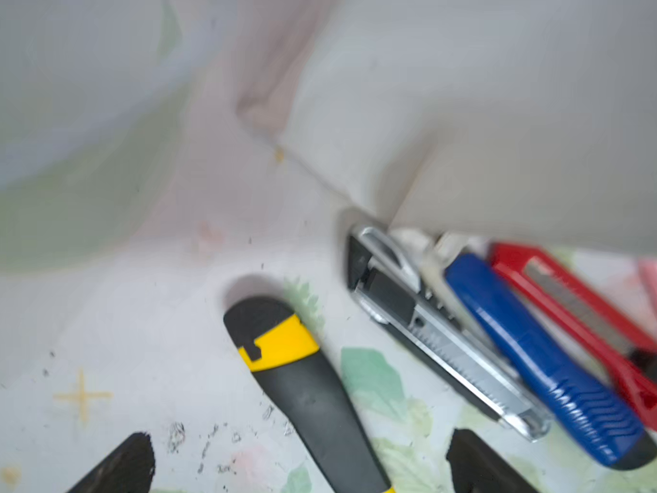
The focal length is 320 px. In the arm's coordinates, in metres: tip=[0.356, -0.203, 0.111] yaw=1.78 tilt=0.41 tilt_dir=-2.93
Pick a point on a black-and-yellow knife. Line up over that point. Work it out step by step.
Black-and-yellow knife: at (293, 371)
Where the gripper would land: (305, 362)
Gap right in the image: about -0.007 m
Gap up in the image: about -0.005 m
Image right, in the arm's axes = (cos(yaw), sin(yaw)) = (cos(1.78), sin(1.78)) = (-0.208, 0.978)
Image up, in the arm's axes = (-sin(yaw), cos(yaw)) = (-0.978, -0.208)
Move = gap right * image right + gap up * image up = -0.007 * (-0.208, 0.978) + (-0.005) * (-0.978, -0.208) = (0.006, -0.006) m
Target = tip + move = (0.356, -0.203) + (0.006, -0.006) = (0.362, -0.209) m
Length of the move = sqrt(0.006^2 + (-0.006)^2) = 0.008 m
Lined up to begin with (within 0.02 m)? 0.008 < 0.02, so yes
